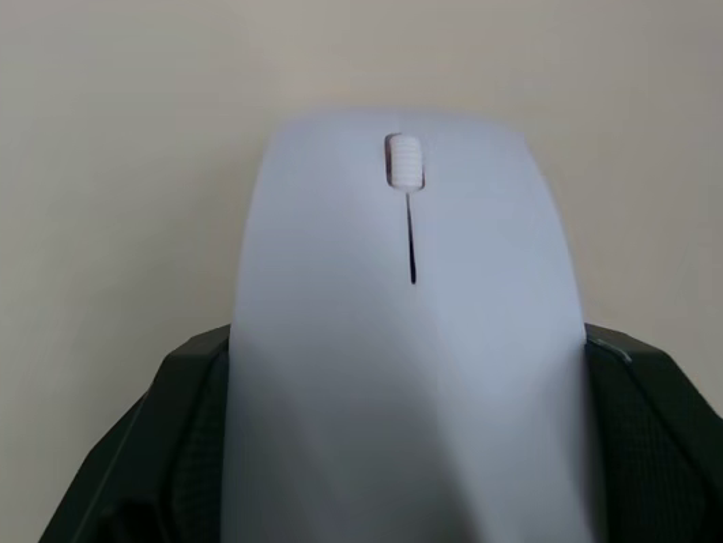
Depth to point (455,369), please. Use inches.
3.0 inches
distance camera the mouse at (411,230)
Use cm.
8.9 centimeters
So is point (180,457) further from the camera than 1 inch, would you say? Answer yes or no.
yes
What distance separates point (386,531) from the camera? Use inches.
2.7 inches
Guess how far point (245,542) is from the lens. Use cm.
7.3 centimeters
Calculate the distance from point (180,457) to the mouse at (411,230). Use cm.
4.9 centimeters
